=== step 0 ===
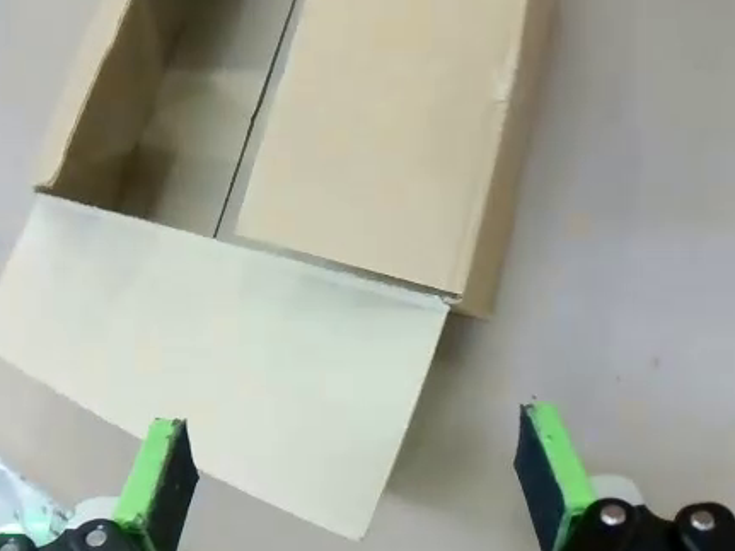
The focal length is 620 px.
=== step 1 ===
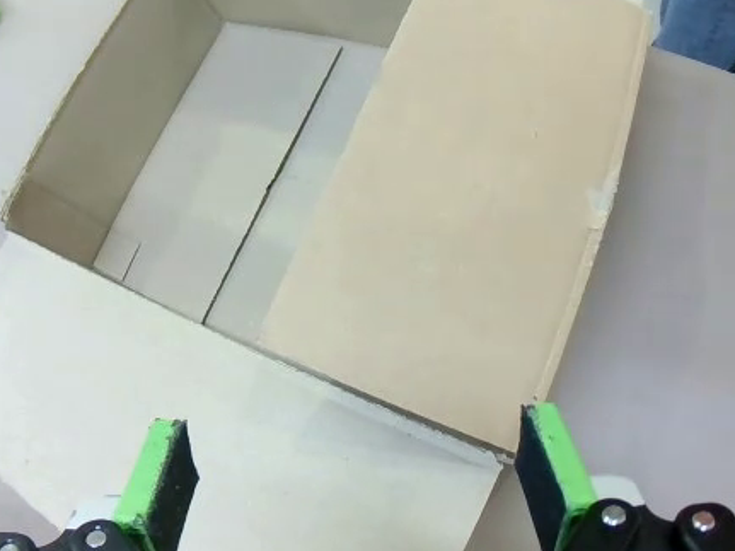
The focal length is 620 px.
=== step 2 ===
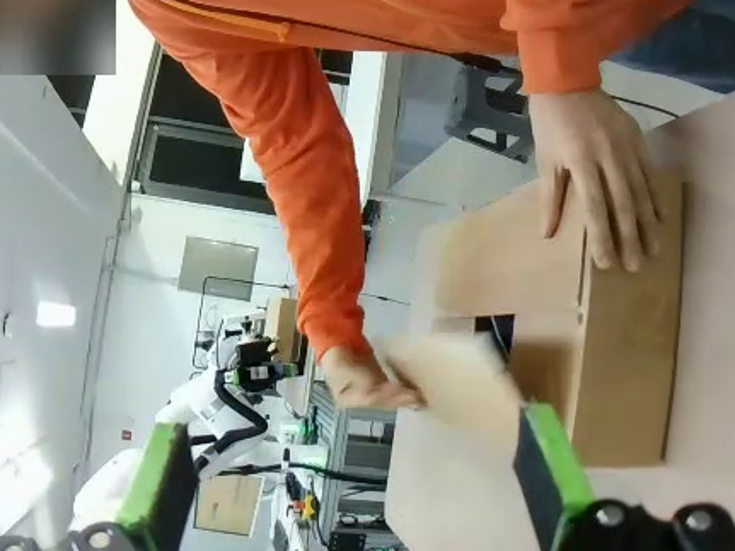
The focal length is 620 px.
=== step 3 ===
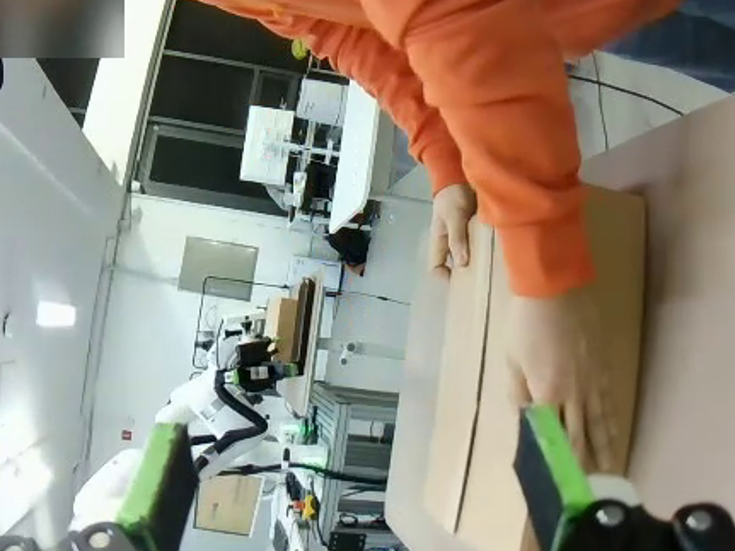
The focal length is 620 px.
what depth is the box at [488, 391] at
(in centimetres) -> 60.0
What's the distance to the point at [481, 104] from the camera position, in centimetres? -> 40.5
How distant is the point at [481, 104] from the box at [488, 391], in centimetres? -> 30.4
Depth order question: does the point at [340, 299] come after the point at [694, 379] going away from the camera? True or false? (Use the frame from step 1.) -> false
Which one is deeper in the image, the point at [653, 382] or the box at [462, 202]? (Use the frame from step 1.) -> point at [653, 382]
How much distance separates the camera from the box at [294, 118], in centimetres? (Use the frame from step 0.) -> 32.7
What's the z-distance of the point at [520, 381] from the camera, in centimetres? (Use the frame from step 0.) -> 39.2
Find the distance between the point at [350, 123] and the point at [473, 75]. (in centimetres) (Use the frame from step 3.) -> 191.3
